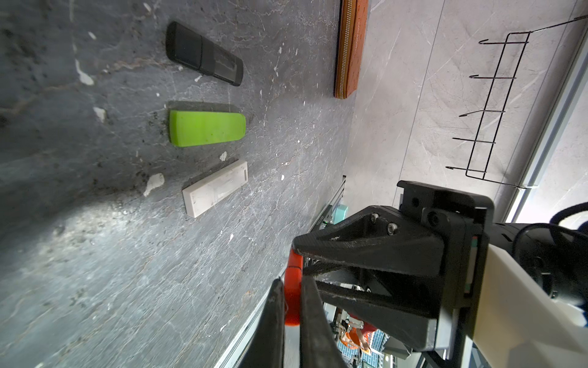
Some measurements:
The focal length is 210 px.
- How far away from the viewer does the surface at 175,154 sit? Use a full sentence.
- The distance from the camera to the surface at 175,154 comes out to 4.6 in.
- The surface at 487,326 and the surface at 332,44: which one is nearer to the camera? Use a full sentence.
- Of the surface at 332,44 and the surface at 487,326, the one nearer the lens is the surface at 487,326.
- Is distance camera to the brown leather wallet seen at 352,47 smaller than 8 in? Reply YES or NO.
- NO
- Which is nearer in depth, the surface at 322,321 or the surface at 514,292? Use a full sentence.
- When the surface at 322,321 and the surface at 514,292 are compared by distance to the camera, the closer is the surface at 322,321.
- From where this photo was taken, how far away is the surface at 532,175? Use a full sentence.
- In this image, the depth of the surface at 532,175 is roughly 20.8 in.
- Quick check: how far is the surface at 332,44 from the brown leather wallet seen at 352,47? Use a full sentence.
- Measured point to point, the surface at 332,44 and the brown leather wallet seen at 352,47 are 1.5 in apart.
